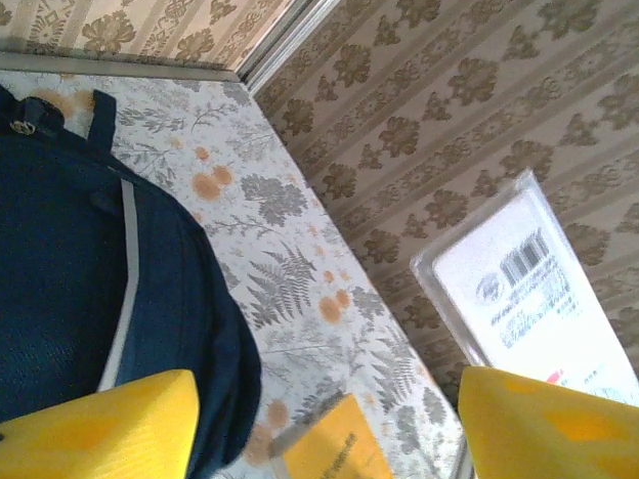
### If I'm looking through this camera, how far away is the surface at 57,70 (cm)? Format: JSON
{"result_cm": 44.5}

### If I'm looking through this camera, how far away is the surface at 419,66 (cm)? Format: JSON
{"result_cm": 60.4}

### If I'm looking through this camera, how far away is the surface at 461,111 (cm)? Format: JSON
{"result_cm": 59.2}

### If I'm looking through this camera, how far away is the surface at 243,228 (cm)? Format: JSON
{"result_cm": 52.3}

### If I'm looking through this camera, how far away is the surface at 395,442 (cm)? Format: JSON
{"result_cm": 53.6}

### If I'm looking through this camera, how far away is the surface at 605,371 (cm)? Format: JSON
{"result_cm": 22.0}

